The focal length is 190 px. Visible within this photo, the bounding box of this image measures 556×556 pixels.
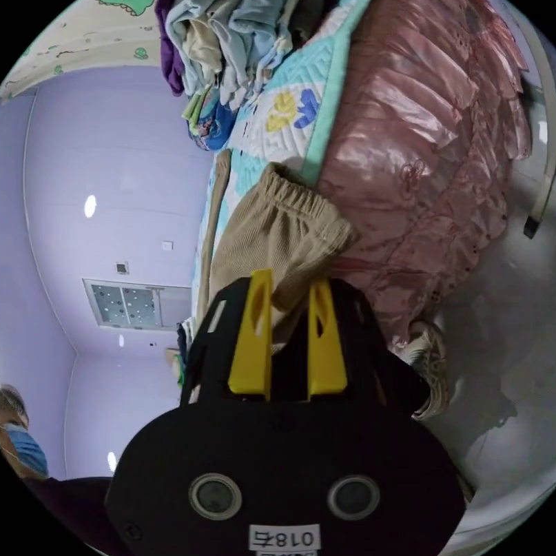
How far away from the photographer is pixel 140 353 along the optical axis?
8.913 feet

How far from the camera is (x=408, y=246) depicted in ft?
0.810

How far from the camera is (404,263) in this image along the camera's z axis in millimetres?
266

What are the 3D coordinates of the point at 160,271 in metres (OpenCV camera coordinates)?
(-1.321, -0.063, 1.969)

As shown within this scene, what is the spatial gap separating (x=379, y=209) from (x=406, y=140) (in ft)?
0.284

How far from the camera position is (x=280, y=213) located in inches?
7.48

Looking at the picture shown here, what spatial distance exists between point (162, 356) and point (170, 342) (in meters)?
0.496

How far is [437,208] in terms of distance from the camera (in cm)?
22.4

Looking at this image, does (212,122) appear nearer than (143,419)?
Yes

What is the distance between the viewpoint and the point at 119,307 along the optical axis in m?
2.062

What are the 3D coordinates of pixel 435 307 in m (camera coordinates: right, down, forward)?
(0.438, 0.086, 0.428)

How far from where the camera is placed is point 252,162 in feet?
0.705

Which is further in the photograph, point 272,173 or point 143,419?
point 143,419

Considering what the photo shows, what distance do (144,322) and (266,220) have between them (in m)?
2.931

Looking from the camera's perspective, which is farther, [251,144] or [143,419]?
[143,419]

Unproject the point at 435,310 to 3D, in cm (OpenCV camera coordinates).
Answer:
(43.8, 9.4, 42.7)

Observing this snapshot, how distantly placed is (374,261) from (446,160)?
173 millimetres

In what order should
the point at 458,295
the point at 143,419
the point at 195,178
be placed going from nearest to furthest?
the point at 458,295 < the point at 195,178 < the point at 143,419

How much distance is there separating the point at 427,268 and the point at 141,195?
202.3cm

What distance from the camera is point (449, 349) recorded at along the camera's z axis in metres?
0.368

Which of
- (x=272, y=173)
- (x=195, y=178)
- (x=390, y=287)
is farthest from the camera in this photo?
(x=195, y=178)

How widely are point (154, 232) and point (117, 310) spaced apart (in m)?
1.338

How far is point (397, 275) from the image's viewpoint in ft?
0.935
